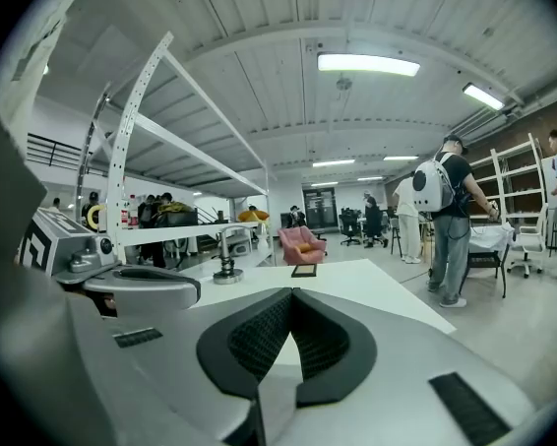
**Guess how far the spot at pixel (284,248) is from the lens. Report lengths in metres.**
2.29

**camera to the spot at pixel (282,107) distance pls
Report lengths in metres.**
2.03

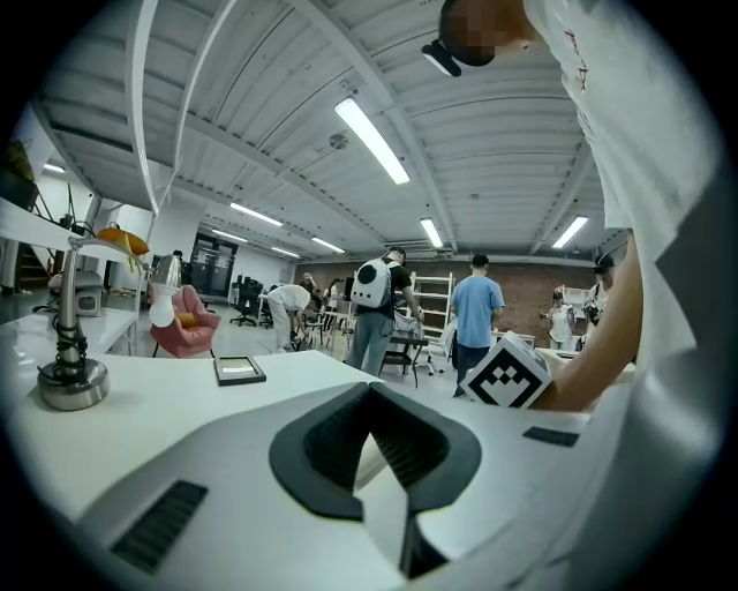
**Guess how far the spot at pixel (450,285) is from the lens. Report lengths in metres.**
3.91

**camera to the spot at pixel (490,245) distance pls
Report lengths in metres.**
3.74

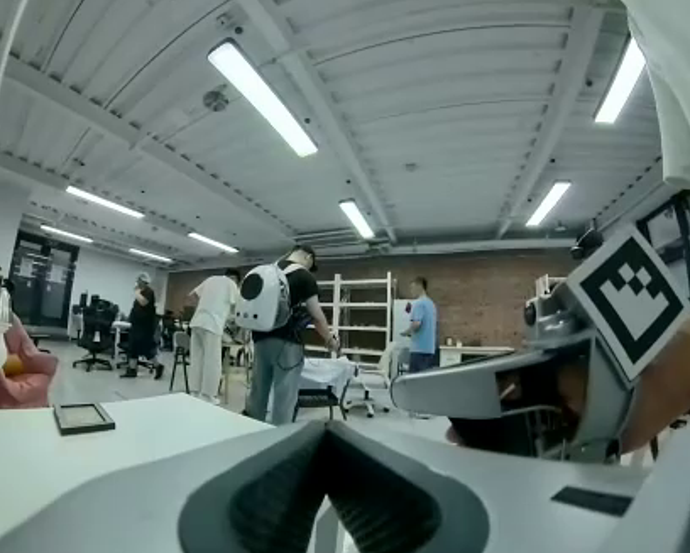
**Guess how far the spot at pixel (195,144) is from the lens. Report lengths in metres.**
2.34

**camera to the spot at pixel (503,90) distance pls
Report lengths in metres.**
1.66

